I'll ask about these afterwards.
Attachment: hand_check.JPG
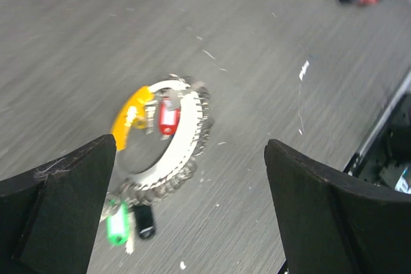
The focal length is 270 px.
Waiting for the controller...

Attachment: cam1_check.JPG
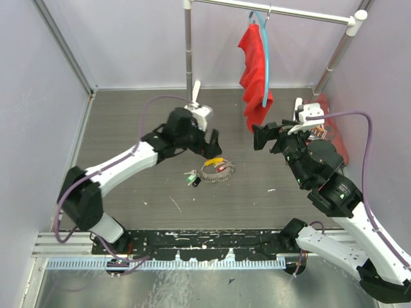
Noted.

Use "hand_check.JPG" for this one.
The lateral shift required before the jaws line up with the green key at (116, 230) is three inches left.
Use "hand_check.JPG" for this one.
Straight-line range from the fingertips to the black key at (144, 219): seven inches.
